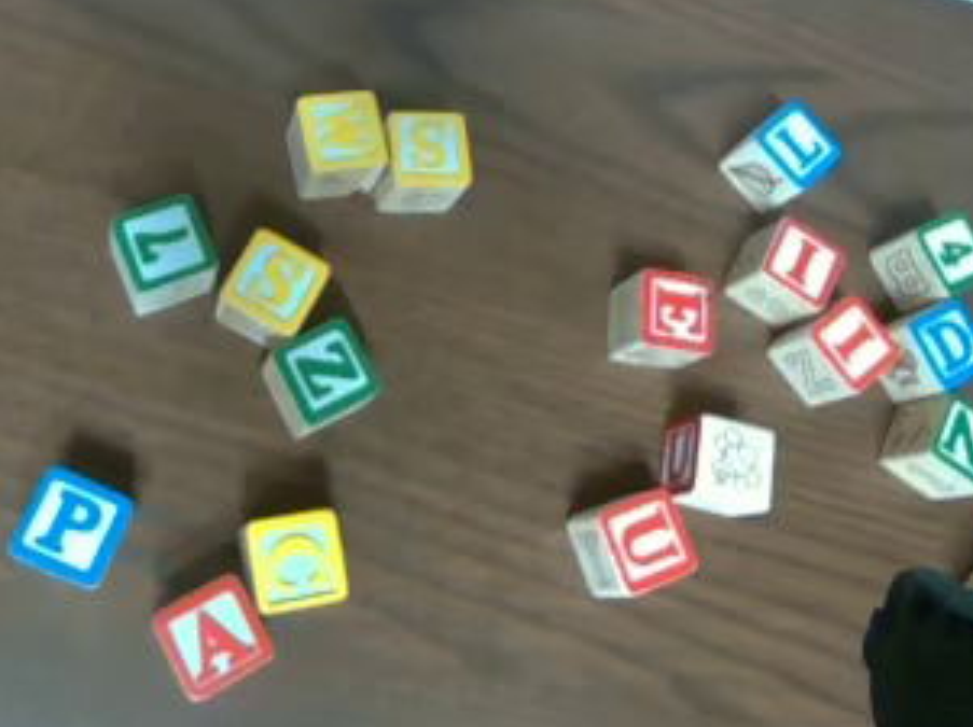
Prompt: Horizontally in the camera view, the space between the block near 72,528 and the yellow cube near 289,544 lies on which side of the yellow cube near 289,544, right or left?
Response: left

Prompt: To tow the yellow cube near 289,544 toward the nearer side edge of the picture, do you pull it left?
Response: yes

